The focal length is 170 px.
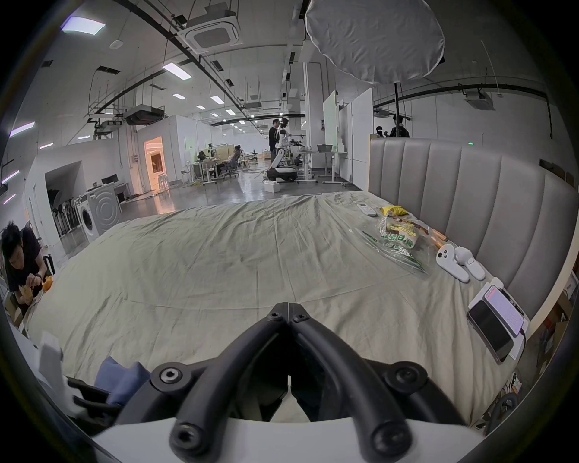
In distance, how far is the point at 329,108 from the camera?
338.1 centimetres

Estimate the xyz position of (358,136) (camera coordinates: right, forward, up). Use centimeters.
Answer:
(124.2, 262.3, 171.0)

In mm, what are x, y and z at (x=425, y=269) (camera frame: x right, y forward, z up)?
(363, 355, -100)

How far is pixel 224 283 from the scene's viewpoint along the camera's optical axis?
1.229 ft

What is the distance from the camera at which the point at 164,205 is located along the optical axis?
3446 millimetres

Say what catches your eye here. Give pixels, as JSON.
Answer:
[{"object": "grey padded headboard", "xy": [469, 200]}]

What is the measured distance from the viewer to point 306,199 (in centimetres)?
94.3

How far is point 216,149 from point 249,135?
1498mm

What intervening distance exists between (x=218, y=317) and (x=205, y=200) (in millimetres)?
3568

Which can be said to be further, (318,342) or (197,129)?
(197,129)

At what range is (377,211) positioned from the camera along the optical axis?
71.0cm

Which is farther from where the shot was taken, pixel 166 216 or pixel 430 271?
pixel 166 216

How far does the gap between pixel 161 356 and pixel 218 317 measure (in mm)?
142

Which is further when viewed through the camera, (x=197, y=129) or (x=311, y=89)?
(x=197, y=129)

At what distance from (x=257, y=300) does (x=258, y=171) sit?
6220 mm

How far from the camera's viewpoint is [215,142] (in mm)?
6319

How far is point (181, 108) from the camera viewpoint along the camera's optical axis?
5.192m

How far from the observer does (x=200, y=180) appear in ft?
17.839
